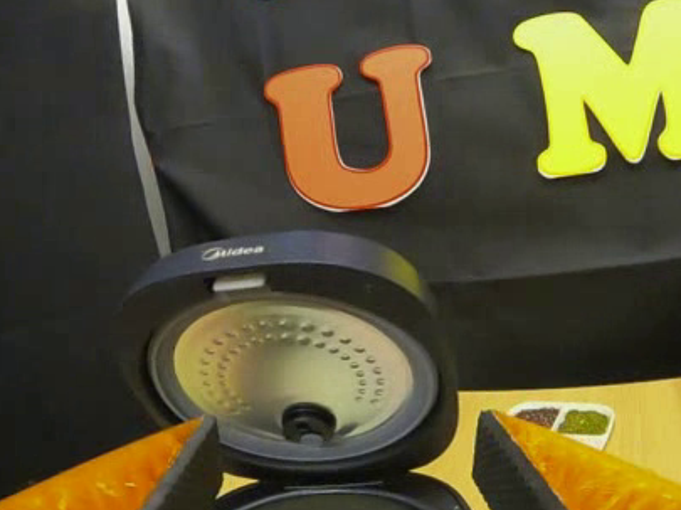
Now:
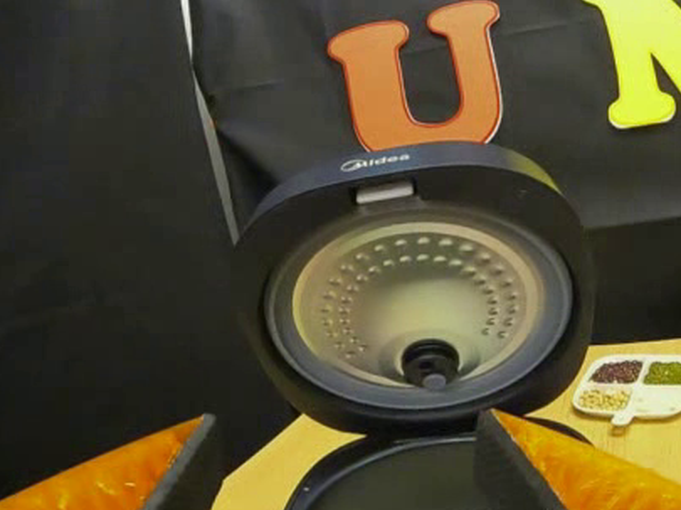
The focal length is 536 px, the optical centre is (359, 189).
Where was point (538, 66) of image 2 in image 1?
[469, 113]
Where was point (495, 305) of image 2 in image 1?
[363, 377]
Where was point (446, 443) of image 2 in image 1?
[331, 492]
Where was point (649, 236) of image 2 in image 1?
[574, 283]
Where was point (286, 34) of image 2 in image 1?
[224, 73]
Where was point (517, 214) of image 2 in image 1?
[366, 304]
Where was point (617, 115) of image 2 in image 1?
[546, 164]
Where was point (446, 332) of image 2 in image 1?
[320, 397]
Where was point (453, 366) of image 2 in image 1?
[329, 427]
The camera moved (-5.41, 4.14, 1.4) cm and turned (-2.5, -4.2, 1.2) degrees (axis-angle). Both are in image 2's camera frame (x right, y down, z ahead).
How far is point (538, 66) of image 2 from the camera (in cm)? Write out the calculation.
In image 1: (469, 113)
Lens distortion: too large to triangulate
Depth ≈ 78.7 cm
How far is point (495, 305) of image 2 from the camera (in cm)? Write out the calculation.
In image 1: (363, 377)
Lens distortion: too large to triangulate
Depth ≈ 31.2 cm
